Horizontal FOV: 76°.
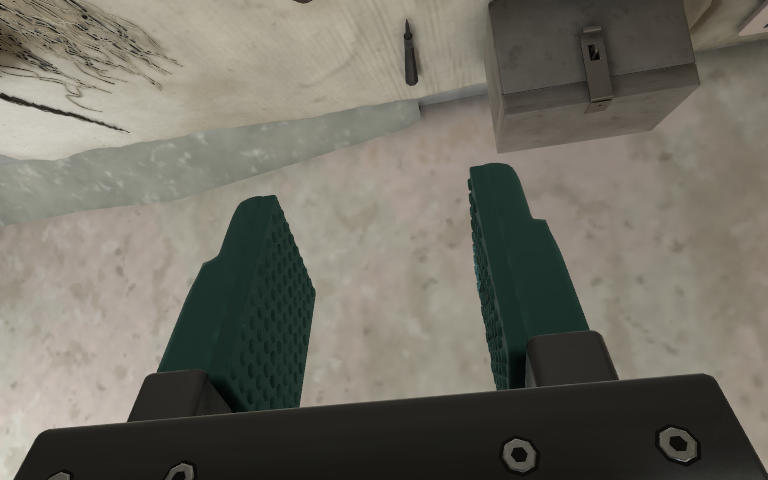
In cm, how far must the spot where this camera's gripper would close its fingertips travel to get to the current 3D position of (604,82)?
35.9

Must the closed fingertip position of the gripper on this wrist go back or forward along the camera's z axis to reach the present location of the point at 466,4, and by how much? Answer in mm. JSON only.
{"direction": "forward", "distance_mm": 310}

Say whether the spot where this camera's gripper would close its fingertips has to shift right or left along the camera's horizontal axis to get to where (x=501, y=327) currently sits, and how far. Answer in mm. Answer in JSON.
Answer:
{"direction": "right", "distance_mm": 20}

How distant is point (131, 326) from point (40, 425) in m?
0.209

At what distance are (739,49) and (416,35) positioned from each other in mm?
401

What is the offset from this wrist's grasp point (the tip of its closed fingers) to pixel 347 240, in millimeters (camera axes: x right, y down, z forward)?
(-49, 2, 532)

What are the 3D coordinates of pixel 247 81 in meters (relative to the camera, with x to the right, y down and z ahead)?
(-0.149, -0.173, 0.539)

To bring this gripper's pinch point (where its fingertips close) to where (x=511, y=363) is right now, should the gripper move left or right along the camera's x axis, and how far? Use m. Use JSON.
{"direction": "right", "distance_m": 0.021}

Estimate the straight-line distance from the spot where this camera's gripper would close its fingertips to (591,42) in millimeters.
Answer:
373

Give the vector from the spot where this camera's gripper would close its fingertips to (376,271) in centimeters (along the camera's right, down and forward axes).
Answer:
(-1.0, 4.2, 51.8)

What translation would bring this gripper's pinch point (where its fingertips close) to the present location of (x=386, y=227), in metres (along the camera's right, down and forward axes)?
(0.003, -0.016, 0.522)

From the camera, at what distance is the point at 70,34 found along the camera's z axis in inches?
16.57

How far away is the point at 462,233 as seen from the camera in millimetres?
630

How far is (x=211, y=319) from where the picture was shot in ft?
0.303

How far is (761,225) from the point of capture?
0.557 m

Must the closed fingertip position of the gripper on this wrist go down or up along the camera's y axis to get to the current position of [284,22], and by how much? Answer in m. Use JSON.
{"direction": "up", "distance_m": 0.193}

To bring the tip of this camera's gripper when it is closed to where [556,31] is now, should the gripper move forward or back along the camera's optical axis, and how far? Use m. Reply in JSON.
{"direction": "forward", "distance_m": 0.295}

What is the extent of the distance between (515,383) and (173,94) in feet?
1.850

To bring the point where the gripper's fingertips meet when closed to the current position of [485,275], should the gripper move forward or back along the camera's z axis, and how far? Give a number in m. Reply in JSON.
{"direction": "back", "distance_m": 0.032}

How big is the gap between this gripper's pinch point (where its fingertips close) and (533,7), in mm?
386
